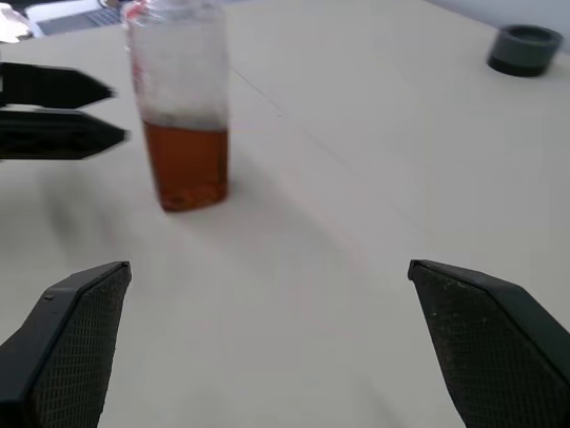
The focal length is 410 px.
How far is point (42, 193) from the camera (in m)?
0.330
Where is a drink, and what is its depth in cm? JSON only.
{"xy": [188, 158], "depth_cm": 27.7}
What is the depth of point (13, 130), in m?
0.225
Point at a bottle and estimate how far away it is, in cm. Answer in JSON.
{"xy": [176, 35], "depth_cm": 22.5}
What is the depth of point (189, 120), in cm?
25.8
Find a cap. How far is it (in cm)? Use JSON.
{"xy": [523, 53], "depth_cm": 45.6}
